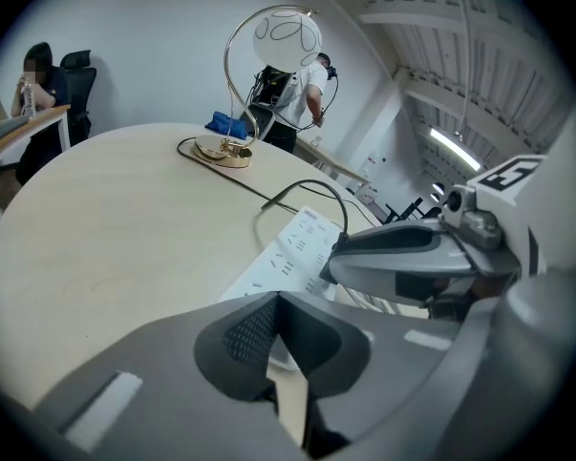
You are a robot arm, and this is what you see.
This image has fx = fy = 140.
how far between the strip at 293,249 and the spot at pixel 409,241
114 mm
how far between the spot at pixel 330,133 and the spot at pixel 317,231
2481 mm
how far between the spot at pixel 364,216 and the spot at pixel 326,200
189 mm
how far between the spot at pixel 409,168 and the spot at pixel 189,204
5100 mm
